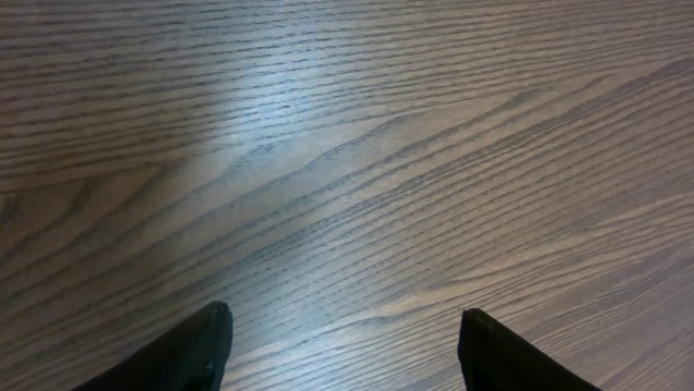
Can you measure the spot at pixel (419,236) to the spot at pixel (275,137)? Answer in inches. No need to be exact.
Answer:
4 inches
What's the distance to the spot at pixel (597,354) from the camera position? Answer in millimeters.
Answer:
330 millimeters
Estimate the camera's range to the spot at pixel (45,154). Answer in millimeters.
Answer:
158 millimeters
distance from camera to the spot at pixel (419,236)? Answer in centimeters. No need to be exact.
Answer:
24 centimeters
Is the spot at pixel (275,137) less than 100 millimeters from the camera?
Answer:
nope
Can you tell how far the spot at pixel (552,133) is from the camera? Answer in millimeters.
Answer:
257 millimeters
